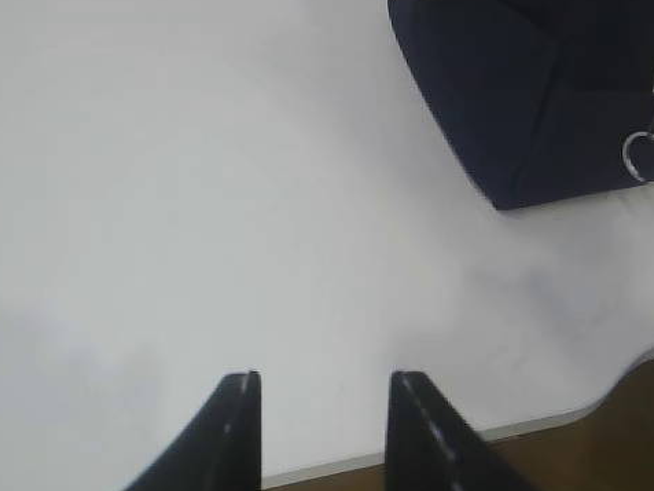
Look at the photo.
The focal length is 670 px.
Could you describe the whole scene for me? A mostly bare white surface with a rounded corner fills the view, with a brown area visible beyond its edge at the bottom right. A dark navy item with a pale ring at its side sits at the upper right. The two dark fingers of a gripper reach in from the bottom.
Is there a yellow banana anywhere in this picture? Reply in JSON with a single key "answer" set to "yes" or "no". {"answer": "no"}
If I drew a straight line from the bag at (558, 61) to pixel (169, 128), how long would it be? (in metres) Approximately 0.278 m.
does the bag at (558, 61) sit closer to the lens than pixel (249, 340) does yes
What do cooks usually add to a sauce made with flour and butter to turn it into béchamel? Milk
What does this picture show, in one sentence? It shows a gripper's two dark fingers over a white surface, with a dark navy object at the upper right.
